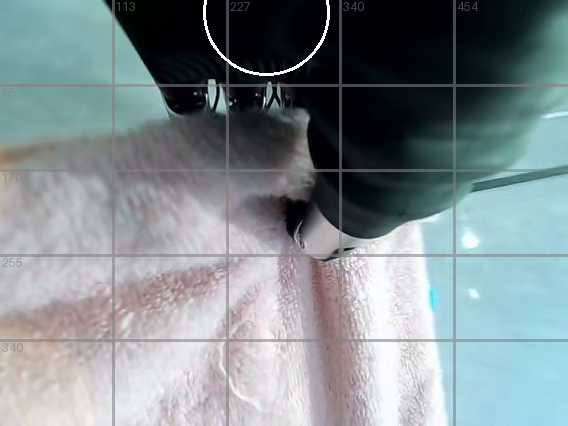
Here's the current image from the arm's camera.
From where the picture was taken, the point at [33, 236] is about eleven centimetres away.
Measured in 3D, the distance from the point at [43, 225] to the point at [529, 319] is thirty-nine centimetres.
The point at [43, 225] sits eleven centimetres from the camera.
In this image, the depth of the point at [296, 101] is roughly eleven centimetres.
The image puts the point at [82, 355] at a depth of twelve centimetres.
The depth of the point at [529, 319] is twenty-eight centimetres.
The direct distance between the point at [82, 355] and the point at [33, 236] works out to five centimetres.
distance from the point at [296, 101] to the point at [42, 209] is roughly eleven centimetres
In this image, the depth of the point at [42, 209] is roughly eleven centimetres.
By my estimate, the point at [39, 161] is eleven centimetres from the camera.
